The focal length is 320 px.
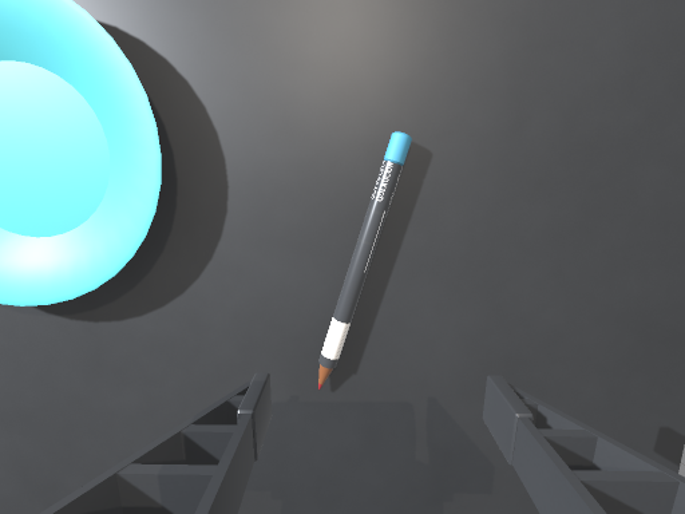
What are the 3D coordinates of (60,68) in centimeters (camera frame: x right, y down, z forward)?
(-13.6, -9.0, 15.6)

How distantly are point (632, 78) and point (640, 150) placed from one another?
36mm

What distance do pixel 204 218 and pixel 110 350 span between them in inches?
3.87

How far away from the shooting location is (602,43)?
0.526 ft

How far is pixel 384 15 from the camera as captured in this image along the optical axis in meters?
0.157

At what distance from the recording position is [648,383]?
0.643 feet

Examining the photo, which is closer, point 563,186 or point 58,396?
point 563,186

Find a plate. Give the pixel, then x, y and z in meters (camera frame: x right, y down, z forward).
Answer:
[70, 154], at (-0.139, -0.052, 0.165)

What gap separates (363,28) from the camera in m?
0.159

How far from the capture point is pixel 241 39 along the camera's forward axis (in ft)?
0.522

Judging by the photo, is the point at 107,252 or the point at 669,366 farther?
the point at 669,366

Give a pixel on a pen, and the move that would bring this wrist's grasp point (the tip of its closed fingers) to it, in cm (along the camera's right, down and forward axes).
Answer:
(364,252), offset (0.0, -4.7, 6.6)

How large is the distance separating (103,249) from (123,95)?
0.075 metres

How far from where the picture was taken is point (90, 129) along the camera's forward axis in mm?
163

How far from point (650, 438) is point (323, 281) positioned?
0.750 feet

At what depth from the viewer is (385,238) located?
17.8 cm

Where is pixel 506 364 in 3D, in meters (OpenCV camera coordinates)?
(0.098, 0.064, 0.193)

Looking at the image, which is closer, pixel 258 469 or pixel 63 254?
pixel 63 254

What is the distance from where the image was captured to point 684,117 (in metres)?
0.167
